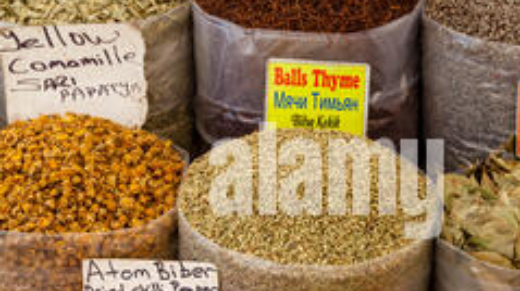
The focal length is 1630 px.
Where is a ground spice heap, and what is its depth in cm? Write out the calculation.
Location: (314, 200)
Edge pixels: (181, 187), (431, 213)
Apparent size = sqrt((431 - 181)^2 + (213 - 187)^2) = 251 px
True size ≈ 39.0 cm
Distance from the camera = focal length * true size / apparent size = 1630 * 39.0 / 251 = 253.3 cm
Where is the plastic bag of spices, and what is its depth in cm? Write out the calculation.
Location: (255, 46)
Edge pixels: (196, 72), (418, 72)
Apparent size = 418 - 196 = 222 px
True size ≈ 39.3 cm
Distance from the camera = focal length * true size / apparent size = 1630 * 39.3 / 222 = 288.6 cm
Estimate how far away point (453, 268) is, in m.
2.56
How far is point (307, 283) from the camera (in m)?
2.46
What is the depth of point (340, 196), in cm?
255.0
